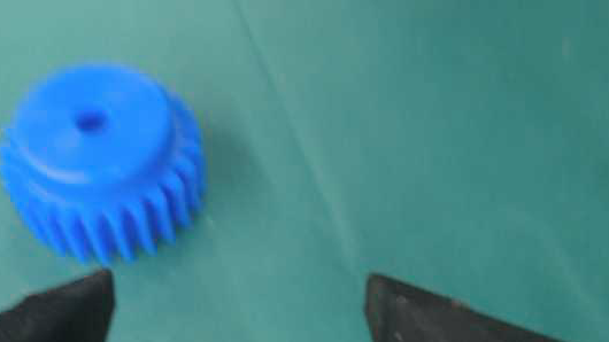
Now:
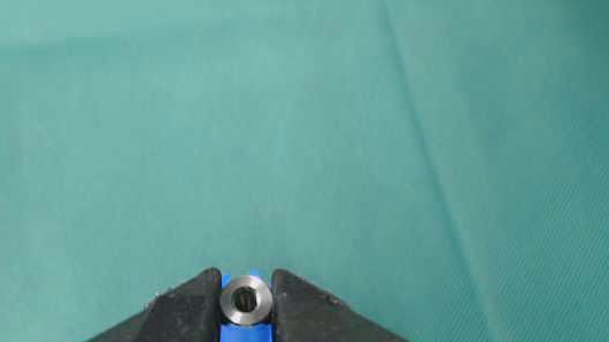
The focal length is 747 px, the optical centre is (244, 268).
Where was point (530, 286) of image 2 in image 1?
[316, 79]
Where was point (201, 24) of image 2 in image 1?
out of view
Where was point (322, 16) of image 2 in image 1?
out of view
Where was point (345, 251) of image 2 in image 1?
[176, 73]
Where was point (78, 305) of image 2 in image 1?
out of view
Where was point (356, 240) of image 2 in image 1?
[184, 65]
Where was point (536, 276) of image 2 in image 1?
[320, 72]
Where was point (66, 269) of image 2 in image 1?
out of view
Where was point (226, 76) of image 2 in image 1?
out of view
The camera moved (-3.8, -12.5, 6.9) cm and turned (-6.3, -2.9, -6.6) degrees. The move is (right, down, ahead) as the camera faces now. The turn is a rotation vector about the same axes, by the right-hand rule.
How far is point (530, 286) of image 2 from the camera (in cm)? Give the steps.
Match in image 1: (316, 79)
Lens distortion: small
Without the rotation = (316, 79) rotated by (6.3, 2.9, 6.6) degrees = (385, 0)
Shift in y = 0 − 286 = -286 px
Pixels from centre = 0 − 268 = -268 px
Depth = (focal length × move down − pixels from centre × move ahead) ÷ shift = (747 × (-12.5) − (-268) × 6.9) ÷ (-286) = (-9337.5 − (-1849.2)) ÷ (-286) = -7488.3 ÷ (-286) = 26.2 cm
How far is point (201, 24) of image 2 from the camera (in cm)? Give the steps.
Match in image 1: out of view, so can't triangulate
Depth by eye ≈ 31.4 cm
